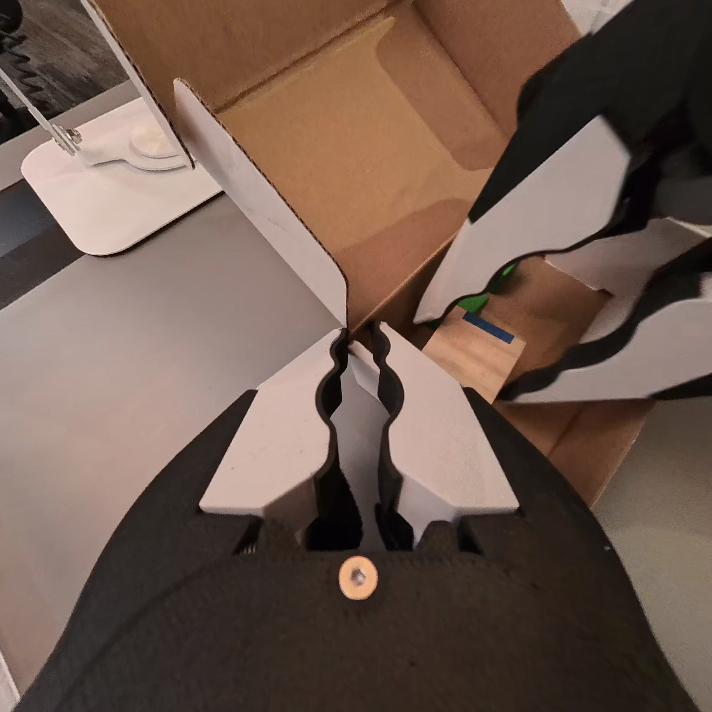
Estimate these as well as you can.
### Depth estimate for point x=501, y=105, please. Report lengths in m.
Its depth is about 0.164 m.

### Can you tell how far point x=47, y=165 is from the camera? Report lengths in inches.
Depth: 10.8 in.

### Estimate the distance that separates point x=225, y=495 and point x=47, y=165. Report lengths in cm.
Looks like 37.0 cm.

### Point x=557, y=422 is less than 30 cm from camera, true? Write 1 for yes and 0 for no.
1

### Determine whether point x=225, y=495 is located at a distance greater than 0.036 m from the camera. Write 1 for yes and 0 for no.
1

